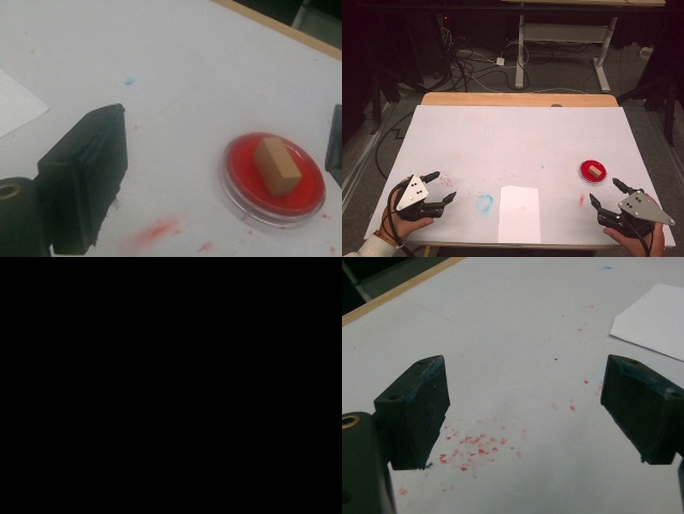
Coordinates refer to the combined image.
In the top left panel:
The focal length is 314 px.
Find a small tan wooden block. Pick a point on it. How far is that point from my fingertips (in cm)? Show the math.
Where the fingertips would meet: at (226, 134), depth ≈ 11.2 cm
Small tan wooden block: at (274, 165), depth ≈ 20.9 cm
Forward = object depth - fingertip depth = 20.9 - 11.2 = 9.7 cm
Right of the fingertips ≈ 4.0 cm
Down from the fingertips ≈ 2.7 cm
Straight-line distance = √(forward² + right² + down²) = √(9.7² + 4.0² + 2.7²) = 10.8 cm
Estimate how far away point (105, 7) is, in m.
0.395
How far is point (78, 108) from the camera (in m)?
0.250
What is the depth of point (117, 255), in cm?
17.3
